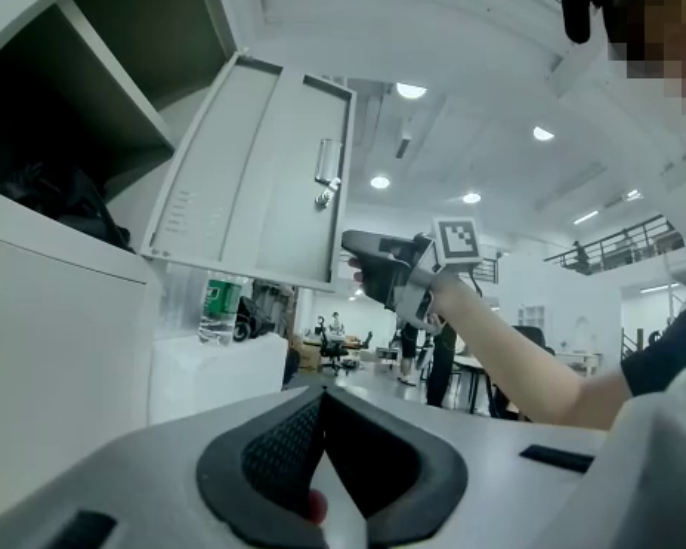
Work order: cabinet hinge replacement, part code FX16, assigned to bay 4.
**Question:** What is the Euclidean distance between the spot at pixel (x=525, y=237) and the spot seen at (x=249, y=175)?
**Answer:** It's about 8.24 metres.

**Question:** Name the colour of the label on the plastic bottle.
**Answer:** The label on the bottle is green.

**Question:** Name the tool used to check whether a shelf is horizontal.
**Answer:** A spirit level.

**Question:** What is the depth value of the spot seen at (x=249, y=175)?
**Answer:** It's roughly 0.29 metres from the lens.

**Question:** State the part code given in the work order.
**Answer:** The part code is FX16.

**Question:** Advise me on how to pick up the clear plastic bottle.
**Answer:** Grip it gently around the middle and keep it upright, so that the thin plastic isn't crushed.

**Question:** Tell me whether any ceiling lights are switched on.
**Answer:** Yes, several are on.

